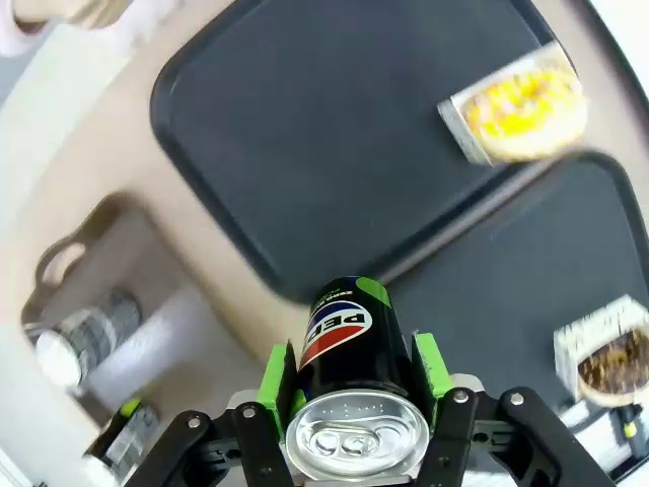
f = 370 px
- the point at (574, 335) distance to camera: 0.302 m
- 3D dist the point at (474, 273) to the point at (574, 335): 0.134 m
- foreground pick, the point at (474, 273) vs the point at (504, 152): the point at (504, 152)
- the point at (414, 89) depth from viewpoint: 0.274 m
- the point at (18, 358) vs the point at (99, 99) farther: the point at (18, 358)
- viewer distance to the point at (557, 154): 0.277 m
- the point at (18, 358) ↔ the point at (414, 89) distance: 0.639 m
